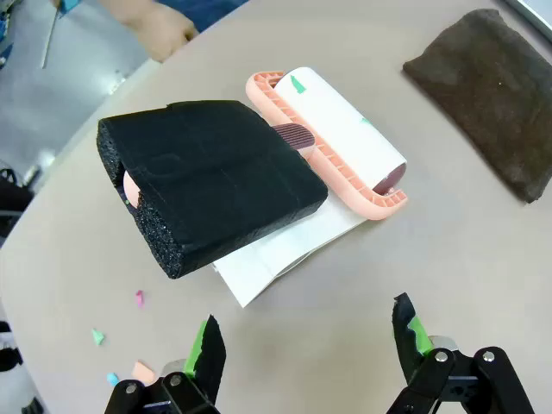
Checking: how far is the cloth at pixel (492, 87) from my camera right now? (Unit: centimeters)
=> approx. 22.0 cm
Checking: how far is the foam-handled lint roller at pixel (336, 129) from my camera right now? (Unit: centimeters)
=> approx. 19.4 cm
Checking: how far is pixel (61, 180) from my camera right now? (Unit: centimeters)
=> approx. 30.6 cm
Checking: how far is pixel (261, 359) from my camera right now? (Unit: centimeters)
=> approx. 23.2 cm
